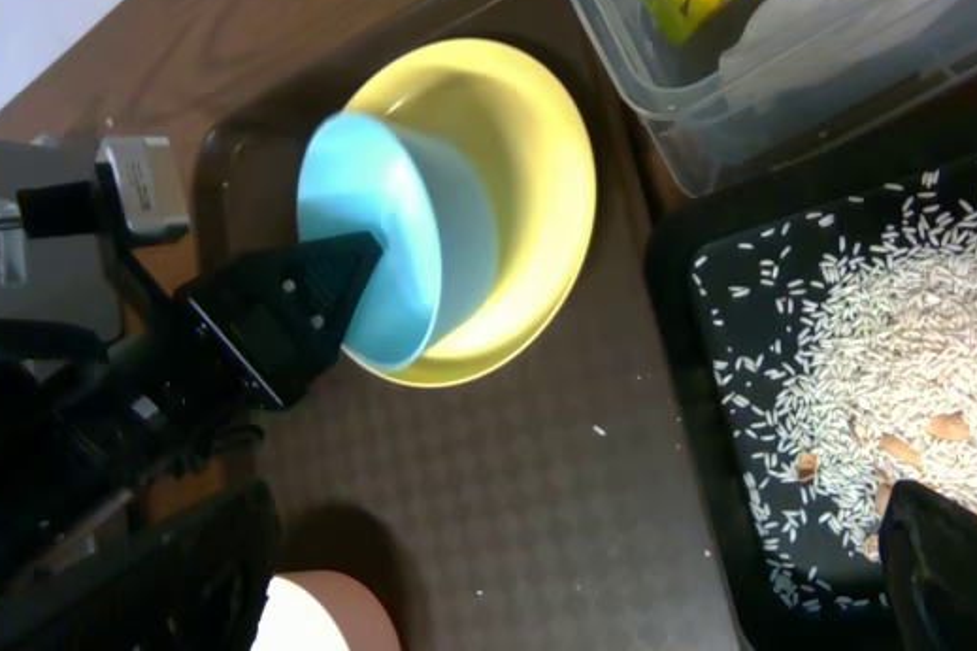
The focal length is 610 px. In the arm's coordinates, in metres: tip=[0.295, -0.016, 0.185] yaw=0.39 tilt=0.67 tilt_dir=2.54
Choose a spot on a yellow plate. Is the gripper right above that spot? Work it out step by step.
Yellow plate: at (466, 91)
Going straight down, the gripper lands at: (744, 436)
Offset right in the image ≈ -0.141 m
Offset up in the image ≈ 0.180 m
Image right, in the arm's axes = (cos(yaw), sin(yaw)) = (cos(0.39), sin(0.39)) = (0.925, 0.380)
Image up, in the arm's axes = (-sin(yaw), cos(yaw)) = (-0.380, 0.925)
Move = offset right × image right + offset up × image up = -0.141 × (0.925, 0.380) + 0.180 × (-0.380, 0.925) = (-0.199, 0.113) m
Goal = tip + move = (0.295, -0.016) + (-0.199, 0.113) = (0.096, 0.097) m
Distance to move = √((-0.199)² + 0.113²) = 0.229 m
Lined up (within 0.02 m)? 0.229 ≥ 0.02, so no
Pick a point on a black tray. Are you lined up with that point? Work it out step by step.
Black tray: at (889, 157)
Going straight down, the gripper lands at: (744, 436)
Offset right in the image ≈ 0.063 m
Offset up in the image ≈ 0.116 m
Image right, in the arm's axes = (cos(yaw), sin(yaw)) = (cos(0.39), sin(0.39)) = (0.925, 0.380)
Image up, in the arm's axes = (-sin(yaw), cos(yaw)) = (-0.380, 0.925)
Move = offset right × image right + offset up × image up = 0.063 × (0.925, 0.380) + 0.116 × (-0.380, 0.925) = (0.014, 0.131) m
Goal = tip + move = (0.295, -0.016) + (0.014, 0.131) = (0.309, 0.115) m
Distance to move = √(0.014² + 0.131²) = 0.132 m
Lined up (within 0.02 m)? 0.132 ≥ 0.02, so no
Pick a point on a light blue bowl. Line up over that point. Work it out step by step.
Light blue bowl: at (391, 182)
Going straight down, the gripper lands at: (744, 436)
Offset right in the image ≈ -0.164 m
Offset up in the image ≈ 0.122 m
Image right, in the arm's axes = (cos(yaw), sin(yaw)) = (cos(0.39), sin(0.39)) = (0.925, 0.380)
Image up, in the arm's axes = (-sin(yaw), cos(yaw)) = (-0.380, 0.925)
Move = offset right × image right + offset up × image up = -0.164 × (0.925, 0.380) + 0.122 × (-0.380, 0.925) = (-0.198, 0.051) m
Goal = tip + move = (0.295, -0.016) + (-0.198, 0.051) = (0.097, 0.035) m
Distance to move = √((-0.198)² + 0.051²) = 0.204 m
Lined up to begin with (within 0.02 m)? 0.204 ≥ 0.02, so no
